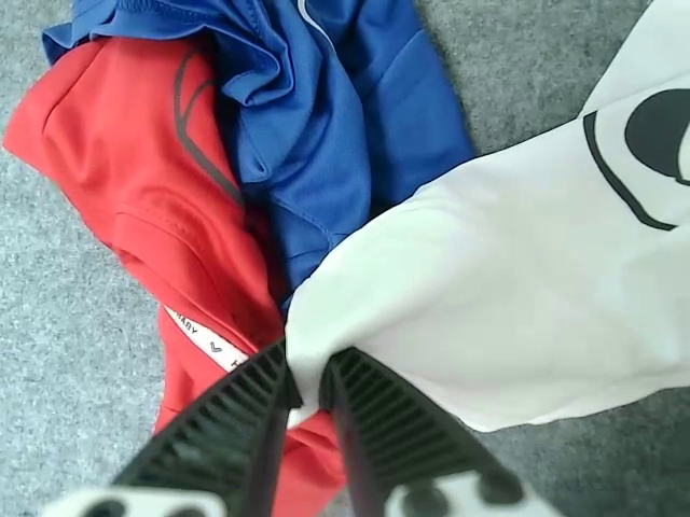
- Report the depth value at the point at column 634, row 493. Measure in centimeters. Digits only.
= 20.5
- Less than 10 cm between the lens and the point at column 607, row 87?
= no
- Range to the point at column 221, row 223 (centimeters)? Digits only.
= 19.0
